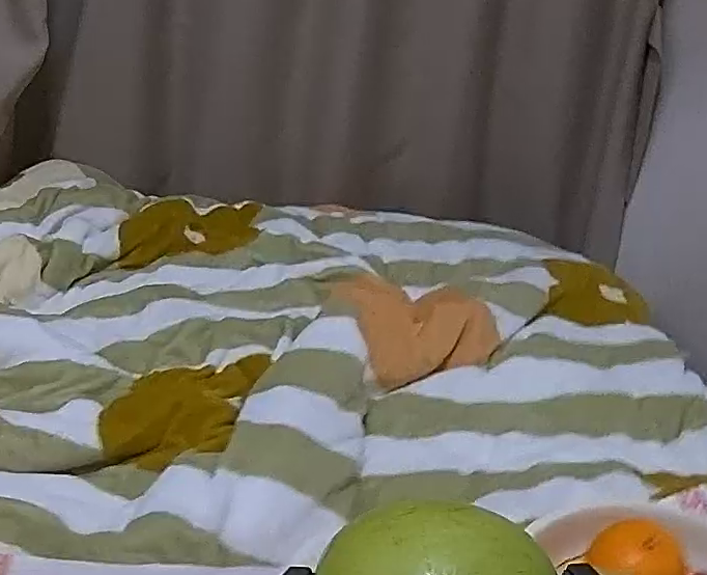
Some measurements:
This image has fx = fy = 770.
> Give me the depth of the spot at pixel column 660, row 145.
134.9 centimetres
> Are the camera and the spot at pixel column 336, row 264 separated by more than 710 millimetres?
yes
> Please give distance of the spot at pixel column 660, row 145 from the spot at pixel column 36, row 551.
122.5 centimetres
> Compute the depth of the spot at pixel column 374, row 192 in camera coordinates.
152.4 centimetres
